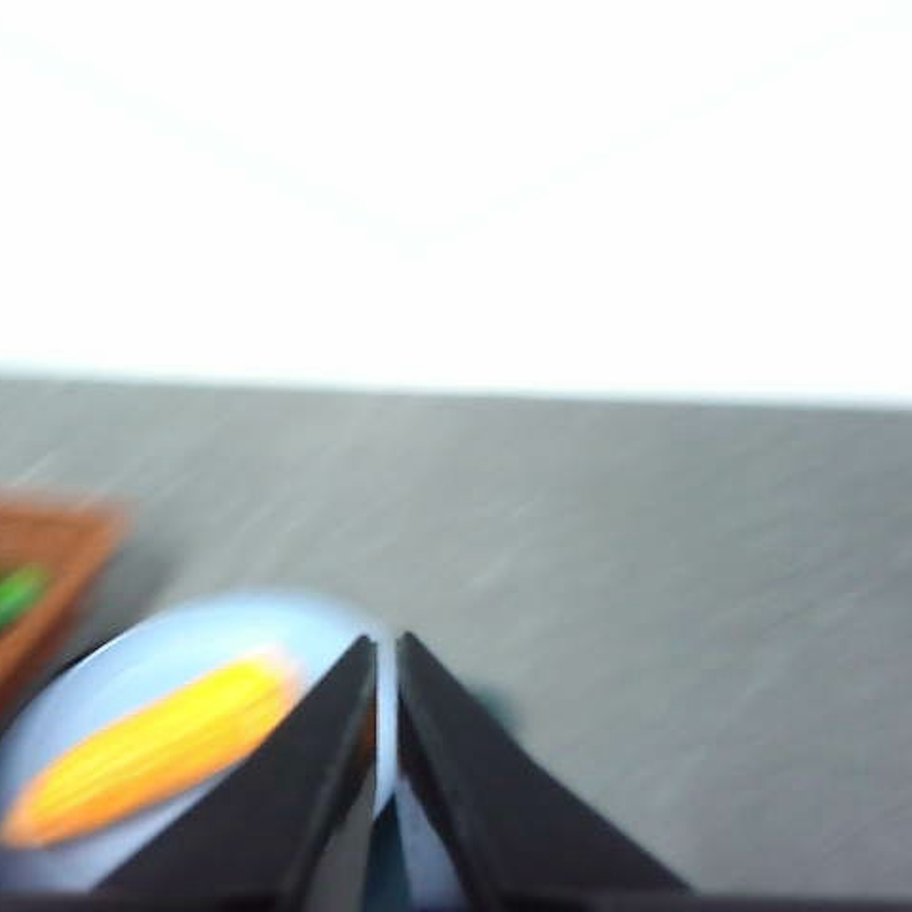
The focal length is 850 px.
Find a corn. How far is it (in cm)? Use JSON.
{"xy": [149, 745], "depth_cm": 40.7}
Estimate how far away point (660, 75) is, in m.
0.628
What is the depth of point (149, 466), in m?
0.722
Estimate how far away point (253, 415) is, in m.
0.789
